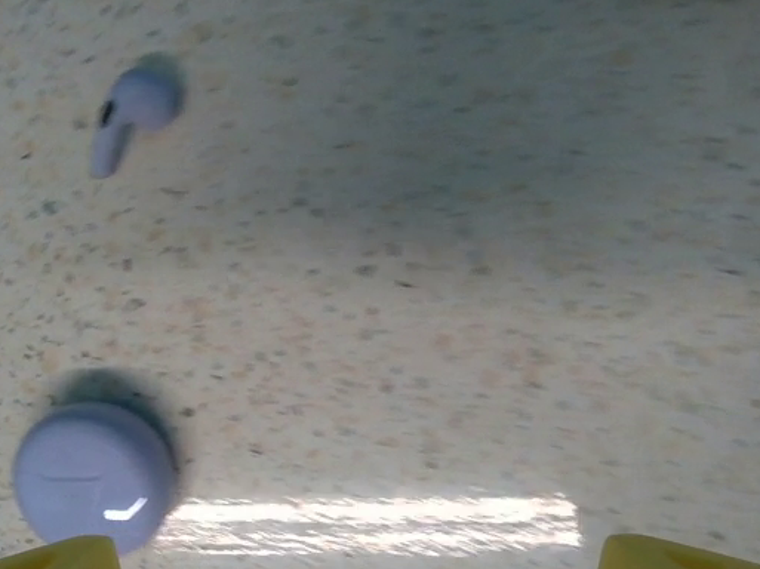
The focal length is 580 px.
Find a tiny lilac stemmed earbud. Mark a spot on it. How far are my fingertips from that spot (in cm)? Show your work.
Where the fingertips would meet: pixel (357, 565), depth ≈ 9.3 cm
Tiny lilac stemmed earbud: pixel (144, 100), depth ≈ 15.3 cm
Forward = object depth − fingertip depth = 15.3 − 9.3 = 6.0 cm
Right of the fingertips ≈ -5.6 cm
Down from the fingertips ≈ -10.1 cm
Straight-line distance = √(forward² + right² + down²) = √(6.0² + (-5.6)² + (-10.1)²) = 13.0 cm
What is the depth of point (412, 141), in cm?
15.6
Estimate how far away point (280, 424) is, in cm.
17.8
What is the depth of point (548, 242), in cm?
15.6
